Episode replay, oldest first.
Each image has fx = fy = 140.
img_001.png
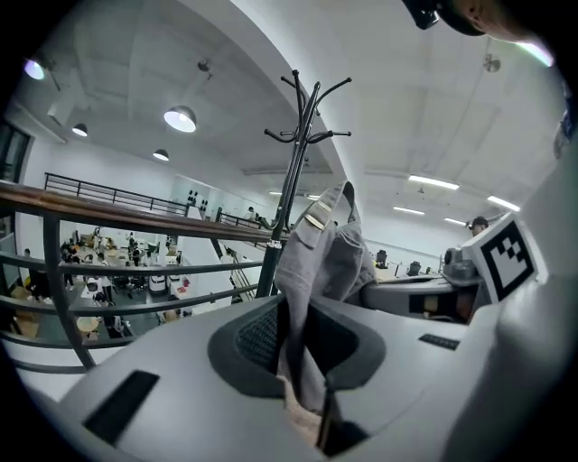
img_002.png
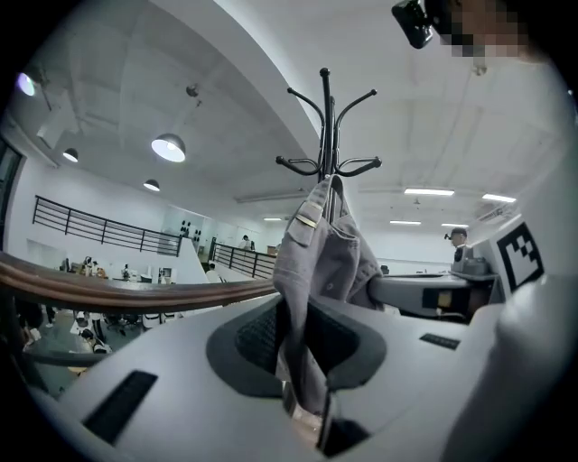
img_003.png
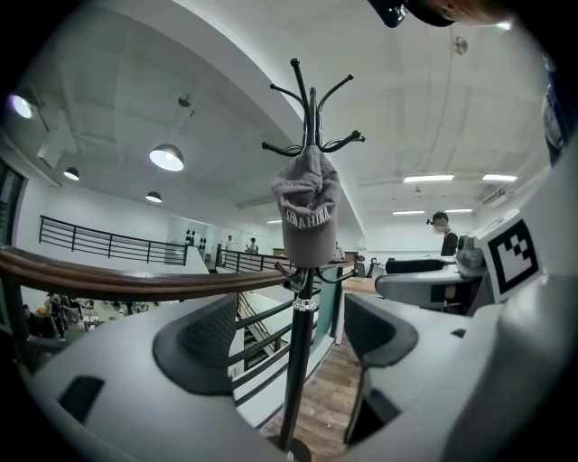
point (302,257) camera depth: 0.3 m
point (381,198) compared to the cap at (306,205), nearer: The cap at (306,205)
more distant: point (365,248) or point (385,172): Point (365,248)
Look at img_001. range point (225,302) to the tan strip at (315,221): 3.7 m
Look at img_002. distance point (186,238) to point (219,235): 1.5 m
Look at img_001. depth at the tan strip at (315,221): 0.1 m
